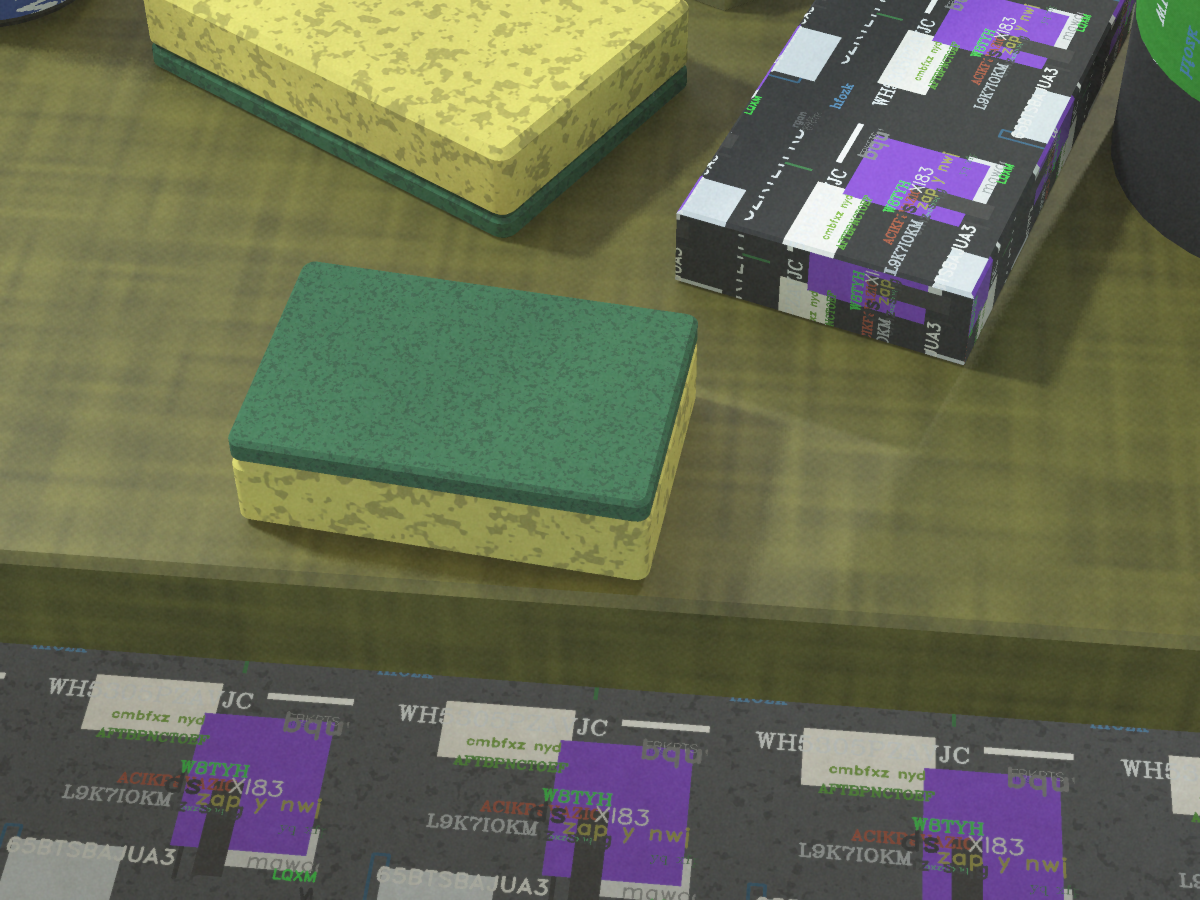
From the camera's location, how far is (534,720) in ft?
4.485

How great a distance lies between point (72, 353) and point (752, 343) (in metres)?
0.149

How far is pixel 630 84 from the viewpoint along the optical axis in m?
0.577

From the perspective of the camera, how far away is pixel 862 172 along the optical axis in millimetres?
547

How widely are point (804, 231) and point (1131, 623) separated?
0.369 ft

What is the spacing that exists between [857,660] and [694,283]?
0.102 meters

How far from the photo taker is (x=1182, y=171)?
54.8cm

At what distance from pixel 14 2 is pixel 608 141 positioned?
0.156 m

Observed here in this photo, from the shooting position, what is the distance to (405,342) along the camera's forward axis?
0.506m

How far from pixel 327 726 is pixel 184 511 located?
87.2 cm

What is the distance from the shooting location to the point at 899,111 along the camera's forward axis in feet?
1.842

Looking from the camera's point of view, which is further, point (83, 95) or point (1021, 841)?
point (1021, 841)

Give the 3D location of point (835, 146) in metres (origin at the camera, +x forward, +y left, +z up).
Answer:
(0.553, -0.053, 0.068)

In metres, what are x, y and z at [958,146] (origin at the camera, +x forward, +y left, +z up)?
(0.553, -0.080, 0.068)

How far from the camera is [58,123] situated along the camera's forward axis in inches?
23.39

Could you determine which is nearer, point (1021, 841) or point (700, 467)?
point (700, 467)

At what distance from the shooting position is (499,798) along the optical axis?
1.331m

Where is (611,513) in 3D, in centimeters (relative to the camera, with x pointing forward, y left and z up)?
(47.8, -0.2, -1.2)

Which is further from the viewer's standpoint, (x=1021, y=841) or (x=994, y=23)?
(x=1021, y=841)

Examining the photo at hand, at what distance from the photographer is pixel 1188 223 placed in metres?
0.555

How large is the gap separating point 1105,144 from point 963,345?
0.086 meters

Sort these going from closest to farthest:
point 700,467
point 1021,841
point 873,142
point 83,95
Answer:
point 700,467 < point 873,142 < point 83,95 < point 1021,841

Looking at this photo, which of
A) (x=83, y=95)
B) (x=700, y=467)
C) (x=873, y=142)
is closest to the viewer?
(x=700, y=467)
